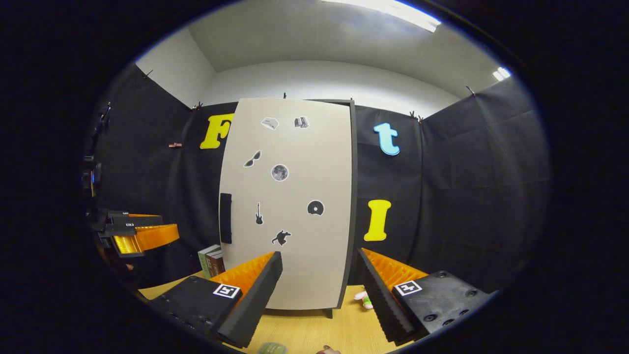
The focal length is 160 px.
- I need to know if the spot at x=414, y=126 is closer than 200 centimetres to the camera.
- yes
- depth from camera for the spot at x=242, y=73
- 100.2 centimetres
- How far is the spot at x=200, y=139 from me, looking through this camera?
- 80.6 centimetres
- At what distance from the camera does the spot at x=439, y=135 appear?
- 75.0 centimetres
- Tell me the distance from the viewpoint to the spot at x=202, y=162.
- 77.8 centimetres
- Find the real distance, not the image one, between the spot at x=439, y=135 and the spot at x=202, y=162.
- 151.4 centimetres
